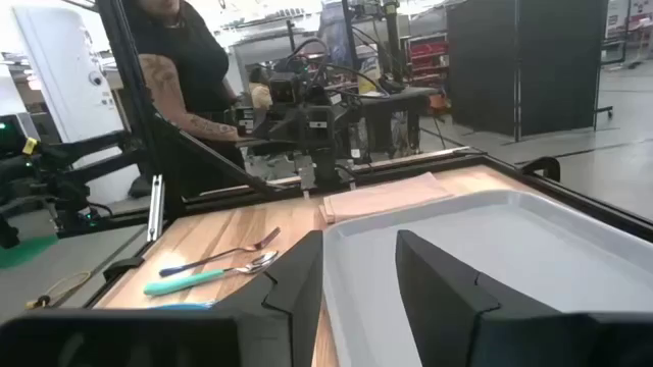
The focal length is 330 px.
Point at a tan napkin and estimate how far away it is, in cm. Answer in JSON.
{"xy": [406, 193], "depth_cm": 68.9}
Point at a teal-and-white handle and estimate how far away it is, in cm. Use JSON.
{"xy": [157, 289], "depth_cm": 46.9}
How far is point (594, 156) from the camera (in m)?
3.020
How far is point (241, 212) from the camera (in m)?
0.756
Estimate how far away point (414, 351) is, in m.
0.305
